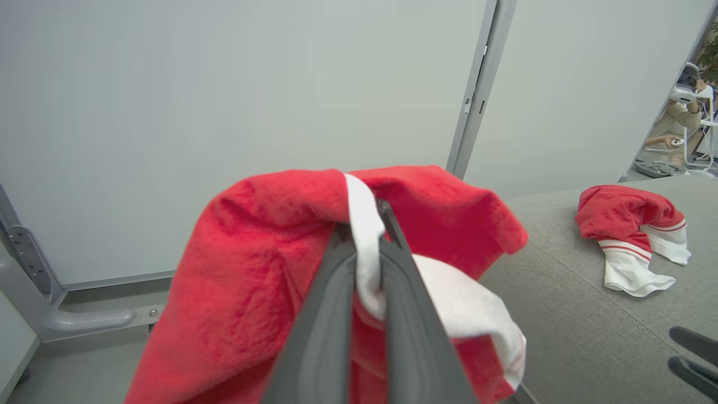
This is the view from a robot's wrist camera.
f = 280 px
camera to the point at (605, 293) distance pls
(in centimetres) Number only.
36.2
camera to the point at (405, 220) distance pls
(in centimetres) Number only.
9.9
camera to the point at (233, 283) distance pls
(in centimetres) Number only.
7.9
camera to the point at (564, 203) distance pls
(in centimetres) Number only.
54.1
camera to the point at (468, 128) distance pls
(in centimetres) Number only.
75.3
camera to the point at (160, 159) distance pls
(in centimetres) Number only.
51.0
